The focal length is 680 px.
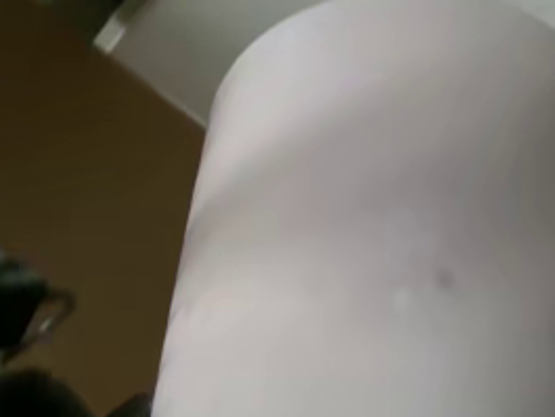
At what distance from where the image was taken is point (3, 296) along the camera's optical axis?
0.365 metres

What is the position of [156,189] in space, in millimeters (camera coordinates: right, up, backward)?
(-178, 30, -1070)

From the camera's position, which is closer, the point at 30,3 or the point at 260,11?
the point at 260,11

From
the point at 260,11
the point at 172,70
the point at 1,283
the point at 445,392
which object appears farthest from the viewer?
the point at 172,70

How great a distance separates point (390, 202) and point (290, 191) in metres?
0.013

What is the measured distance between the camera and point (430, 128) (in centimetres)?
8.1

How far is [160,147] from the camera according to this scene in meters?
1.079

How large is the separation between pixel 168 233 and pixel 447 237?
100.7cm

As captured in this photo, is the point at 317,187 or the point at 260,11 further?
the point at 260,11

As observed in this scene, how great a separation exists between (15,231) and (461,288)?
0.977 meters

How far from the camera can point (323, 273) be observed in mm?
78

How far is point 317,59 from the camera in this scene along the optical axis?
90mm

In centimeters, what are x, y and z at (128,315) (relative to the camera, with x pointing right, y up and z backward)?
(-20.6, -15.2, -102.3)

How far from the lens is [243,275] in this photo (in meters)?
0.083

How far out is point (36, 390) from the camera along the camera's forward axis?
0.384 metres

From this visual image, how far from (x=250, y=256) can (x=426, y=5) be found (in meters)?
0.041

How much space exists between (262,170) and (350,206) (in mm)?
14

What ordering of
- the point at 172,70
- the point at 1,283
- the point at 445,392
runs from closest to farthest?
the point at 445,392 < the point at 1,283 < the point at 172,70

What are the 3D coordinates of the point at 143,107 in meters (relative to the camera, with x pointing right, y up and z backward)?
(-0.198, 0.154, -1.075)

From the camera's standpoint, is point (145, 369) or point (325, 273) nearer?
point (325, 273)

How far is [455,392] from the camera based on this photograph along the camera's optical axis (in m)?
0.069

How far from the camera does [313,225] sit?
81mm

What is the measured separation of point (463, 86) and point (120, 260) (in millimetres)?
983
